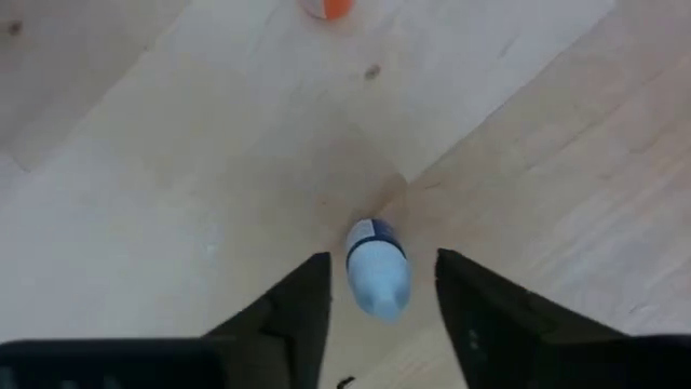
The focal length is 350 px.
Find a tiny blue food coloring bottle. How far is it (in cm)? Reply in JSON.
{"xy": [377, 266], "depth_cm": 9.6}
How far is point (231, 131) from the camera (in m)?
0.123
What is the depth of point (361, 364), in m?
0.143
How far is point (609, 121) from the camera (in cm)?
12.4
